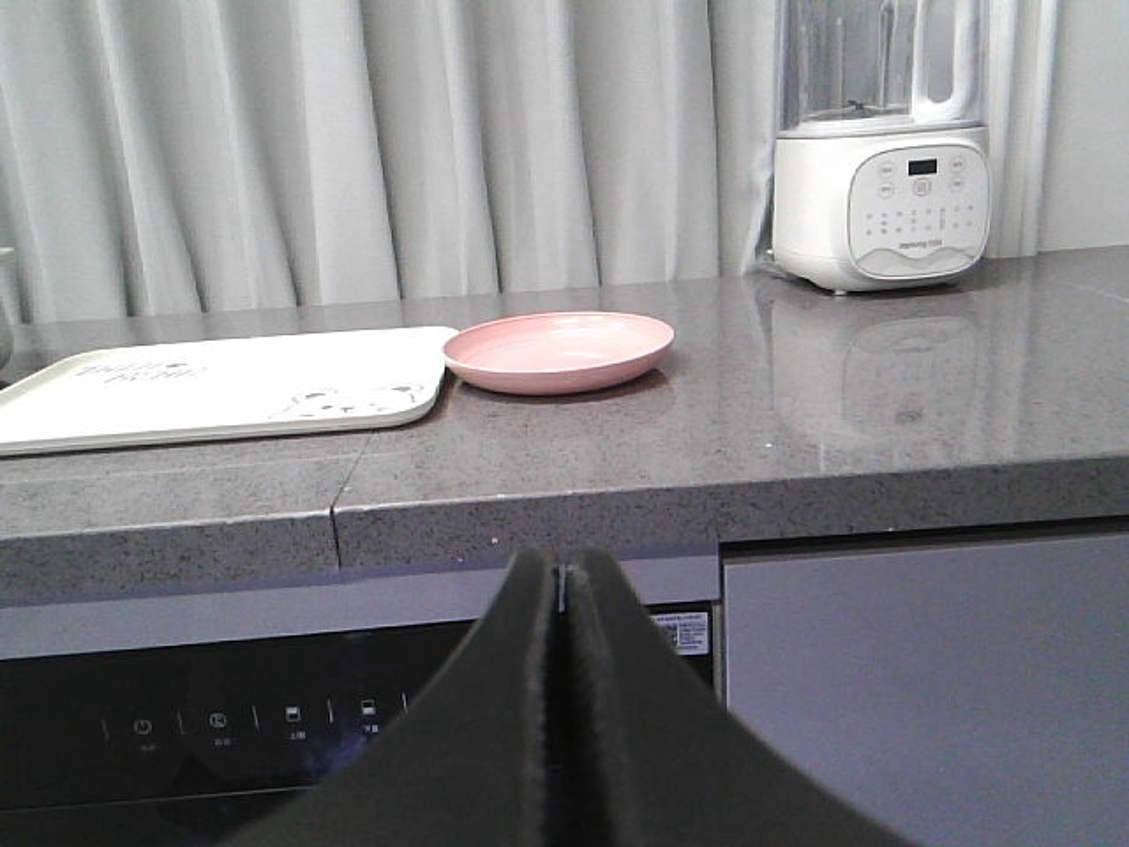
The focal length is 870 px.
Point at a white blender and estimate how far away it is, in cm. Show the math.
Pixel: (879, 189)
Edges: (777, 146), (985, 146)
Span in the image = 985 − 777 = 208 px
Physical span ≈ 21.1 cm
Depth = focal length × physical span ÷ span in the image = 870 × 21.1 ÷ 208 = 88.3 cm
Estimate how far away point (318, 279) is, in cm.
111.4
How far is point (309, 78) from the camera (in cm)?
103.1
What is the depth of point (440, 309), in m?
1.030
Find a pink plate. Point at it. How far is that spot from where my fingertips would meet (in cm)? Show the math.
Where the fingertips would meet: at (562, 615), depth ≈ 12.0 cm
Pink plate: at (551, 352), depth ≈ 77.8 cm
Ahead = object depth − fingertip depth = 77.8 − 12.0 = 65.8 cm
Right of the fingertips ≈ -0.9 cm
Down from the fingertips ≈ -7.1 cm
Total distance = √(ahead² + right² + down²) = √(65.8² + (-0.9)² + (-7.1)²) = 66.2 cm
